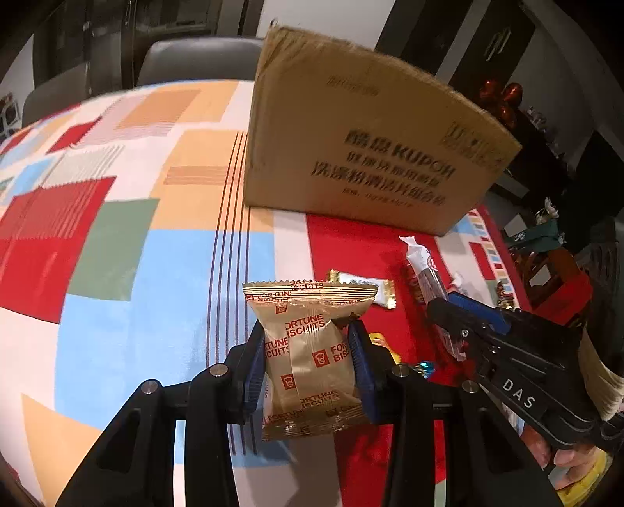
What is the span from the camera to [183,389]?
0.226ft

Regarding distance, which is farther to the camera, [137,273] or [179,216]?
[179,216]

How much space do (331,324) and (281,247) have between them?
0.344 ft

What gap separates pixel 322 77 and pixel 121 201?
211 mm

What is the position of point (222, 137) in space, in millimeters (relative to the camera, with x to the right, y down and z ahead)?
(-111, -163, 262)

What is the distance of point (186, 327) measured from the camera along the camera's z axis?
0.470 ft

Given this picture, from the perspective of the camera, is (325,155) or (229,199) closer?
(325,155)

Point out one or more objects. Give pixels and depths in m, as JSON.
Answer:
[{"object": "biscuit packet", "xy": [308, 351], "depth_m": 0.101}]

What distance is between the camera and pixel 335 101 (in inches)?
4.84

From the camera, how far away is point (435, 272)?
16.1 cm

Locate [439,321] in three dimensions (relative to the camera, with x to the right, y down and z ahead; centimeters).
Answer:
(8.7, 3.7, 14.1)

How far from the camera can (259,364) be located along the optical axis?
0.302ft

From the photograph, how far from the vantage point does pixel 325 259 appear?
20.0 centimetres

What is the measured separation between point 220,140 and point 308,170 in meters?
0.162

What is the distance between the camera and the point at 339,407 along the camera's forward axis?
9.4 cm

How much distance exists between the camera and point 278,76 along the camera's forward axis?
0.107 meters

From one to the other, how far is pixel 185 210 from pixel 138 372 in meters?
0.141
